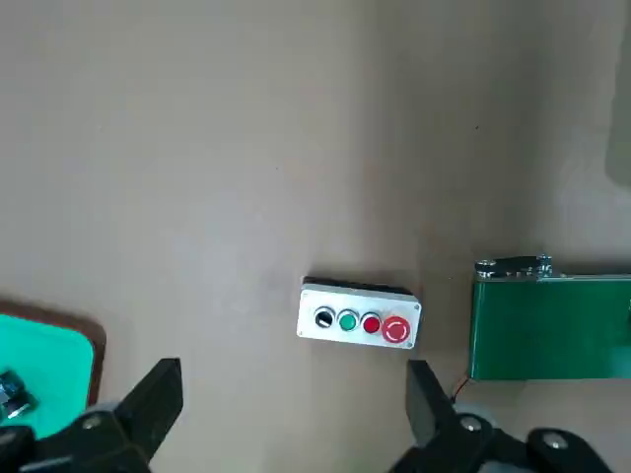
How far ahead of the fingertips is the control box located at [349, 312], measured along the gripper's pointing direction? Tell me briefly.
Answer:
About 36.7 centimetres.
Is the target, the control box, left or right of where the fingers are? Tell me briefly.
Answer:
Confirmed: right.
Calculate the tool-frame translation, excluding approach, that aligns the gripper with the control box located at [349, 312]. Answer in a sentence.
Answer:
The gripper should go 4.7 centimetres to the right and 9.5 centimetres down.
